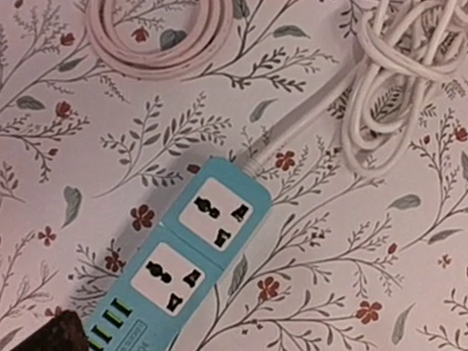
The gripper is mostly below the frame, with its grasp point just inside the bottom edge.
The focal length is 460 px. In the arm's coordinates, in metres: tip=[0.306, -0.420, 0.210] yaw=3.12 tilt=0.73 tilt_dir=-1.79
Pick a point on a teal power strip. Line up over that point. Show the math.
Teal power strip: pixel (171, 285)
Going straight down, the gripper lands at: (226, 274)
Gap right in the image ~ -0.034 m
Gap up in the image ~ -0.006 m
Image right, in the arm's axes = (cos(yaw), sin(yaw)) = (cos(3.12), sin(3.12)) = (-1.000, 0.022)
Image up, in the arm's axes = (-sin(yaw), cos(yaw)) = (-0.022, -1.000)
Move = gap right * image right + gap up * image up = -0.034 * (-1.000, 0.022) + (-0.006) * (-0.022, -1.000) = (0.034, 0.005) m
Target = tip + move = (0.306, -0.420) + (0.034, 0.005) = (0.340, -0.415) m
Length of the move = sqrt(0.034**2 + 0.005**2) = 0.034 m
Lined up before moving (within 0.02 m)? 0.034 >= 0.02, so no
